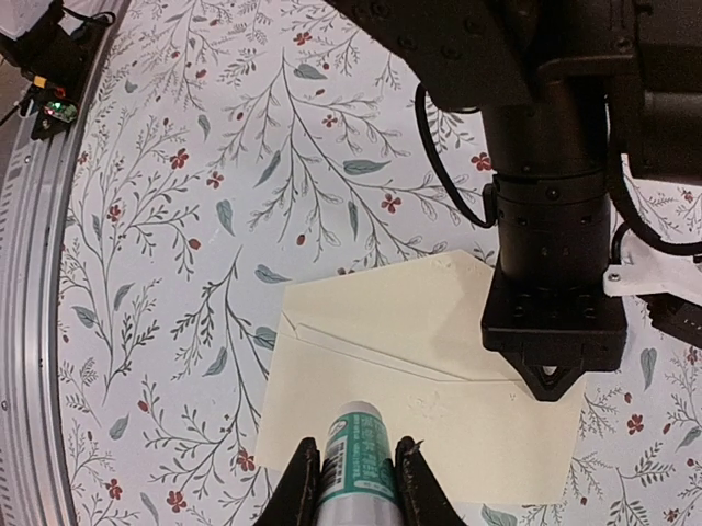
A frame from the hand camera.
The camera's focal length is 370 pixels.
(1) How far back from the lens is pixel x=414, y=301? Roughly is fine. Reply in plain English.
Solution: The depth is 24cm.
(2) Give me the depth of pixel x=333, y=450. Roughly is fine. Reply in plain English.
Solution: It's roughly 9cm from the lens.
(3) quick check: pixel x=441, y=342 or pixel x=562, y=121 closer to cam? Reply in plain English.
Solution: Pixel x=562, y=121, it seems.
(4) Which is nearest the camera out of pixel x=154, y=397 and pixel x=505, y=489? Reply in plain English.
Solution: Pixel x=505, y=489, it seems.
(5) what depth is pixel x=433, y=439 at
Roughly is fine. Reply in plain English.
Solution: It's roughly 22cm from the lens.
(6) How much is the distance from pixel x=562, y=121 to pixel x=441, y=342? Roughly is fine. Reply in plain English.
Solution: My estimate is 16cm.
